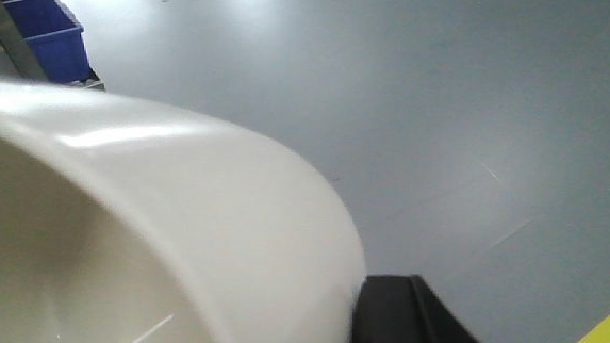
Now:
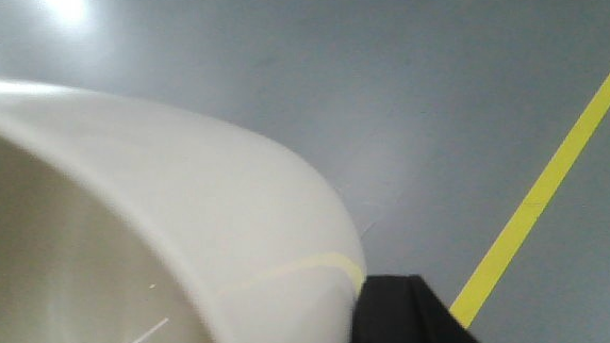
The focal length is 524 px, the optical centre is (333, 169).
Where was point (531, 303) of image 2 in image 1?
out of view
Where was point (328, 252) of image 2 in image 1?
moved
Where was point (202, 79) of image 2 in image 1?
[383, 55]
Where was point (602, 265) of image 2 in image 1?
out of view
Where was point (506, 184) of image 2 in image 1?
out of view
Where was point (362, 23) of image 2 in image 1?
[553, 24]
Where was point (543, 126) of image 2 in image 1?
out of view
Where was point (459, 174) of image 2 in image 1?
out of view
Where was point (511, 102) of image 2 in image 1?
out of view
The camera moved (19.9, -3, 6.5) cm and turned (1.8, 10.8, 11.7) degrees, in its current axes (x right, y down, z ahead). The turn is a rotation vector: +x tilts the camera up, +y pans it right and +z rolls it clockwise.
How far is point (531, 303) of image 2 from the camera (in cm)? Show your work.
In image 1: out of view, so can't triangulate
Depth by eye ≈ 110.9 cm
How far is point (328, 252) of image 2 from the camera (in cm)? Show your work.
In image 1: it moved, so can't triangulate
Depth by eye ≈ 11.2 cm
